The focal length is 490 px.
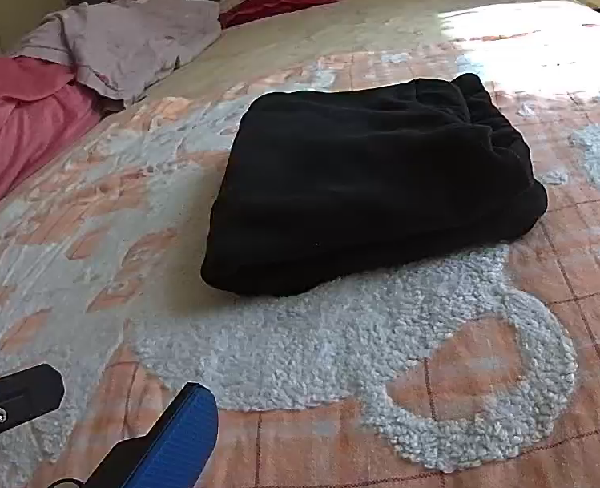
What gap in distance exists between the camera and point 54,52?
37.56 inches

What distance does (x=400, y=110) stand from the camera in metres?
0.343

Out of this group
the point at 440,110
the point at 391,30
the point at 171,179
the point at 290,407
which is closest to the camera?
the point at 290,407

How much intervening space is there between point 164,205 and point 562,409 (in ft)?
1.263

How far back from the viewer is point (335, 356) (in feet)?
0.780

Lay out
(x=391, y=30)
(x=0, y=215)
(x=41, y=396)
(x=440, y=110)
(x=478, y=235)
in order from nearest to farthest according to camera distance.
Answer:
1. (x=41, y=396)
2. (x=478, y=235)
3. (x=440, y=110)
4. (x=0, y=215)
5. (x=391, y=30)

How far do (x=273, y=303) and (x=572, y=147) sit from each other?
0.834 ft

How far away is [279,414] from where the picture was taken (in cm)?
22.0

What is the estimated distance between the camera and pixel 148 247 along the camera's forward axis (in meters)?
0.398

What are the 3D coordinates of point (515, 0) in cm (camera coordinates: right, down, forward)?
(44.6, -54.7, 91.4)

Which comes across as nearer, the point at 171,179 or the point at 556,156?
the point at 556,156

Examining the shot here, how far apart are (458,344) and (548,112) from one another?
0.956ft

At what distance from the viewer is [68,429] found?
250mm

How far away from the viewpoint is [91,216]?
499 mm

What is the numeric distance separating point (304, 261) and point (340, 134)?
0.093m

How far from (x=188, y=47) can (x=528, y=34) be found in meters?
0.939

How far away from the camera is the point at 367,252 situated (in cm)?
27.9

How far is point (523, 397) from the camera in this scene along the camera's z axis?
184mm

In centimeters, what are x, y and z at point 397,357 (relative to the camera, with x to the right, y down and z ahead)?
(4.5, 5.4, 22.4)

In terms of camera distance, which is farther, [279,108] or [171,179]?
[171,179]

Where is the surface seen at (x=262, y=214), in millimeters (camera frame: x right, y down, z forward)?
(-21, -16, 276)

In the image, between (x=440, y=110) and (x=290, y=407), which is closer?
(x=290, y=407)

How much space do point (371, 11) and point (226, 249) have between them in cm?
104.6
